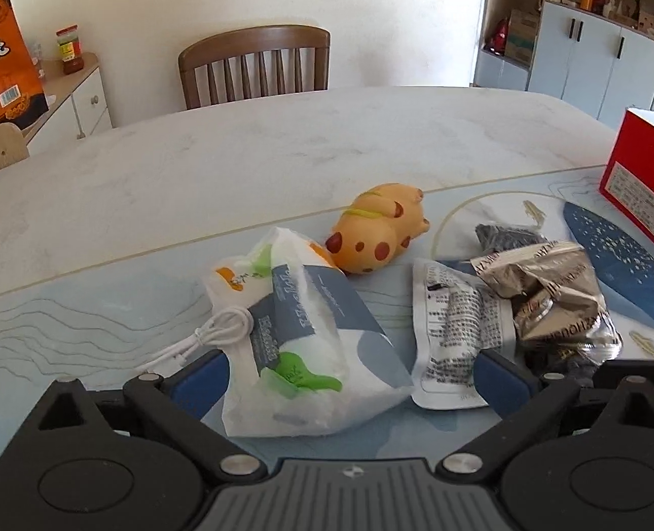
What's the range from the camera to point [568, 148]? Measure in inches. Tell me briefly.
Answer: Looking through the camera, point [568, 148] is about 17.2 in away.
Along the viewing direction, how far away is point [273, 420]? Measure in inches. Tell me briefly.
Answer: The estimated depth of point [273, 420] from the camera is 6.1 in.
Next: point [311, 406] or point [98, 186], which is closer to the camera? Tell me briefly.
Answer: Of point [311, 406] and point [98, 186], the shallower in depth is point [311, 406].
What depth does the camera see point [129, 15] at? Measure in inches. Tell me briefly.
Answer: Looking through the camera, point [129, 15] is about 31.0 in away.
From where this photo was taken, how far away is point [516, 157]? Measure in inches. Tell me briefly.
Answer: Point [516, 157] sits 15.7 in from the camera.
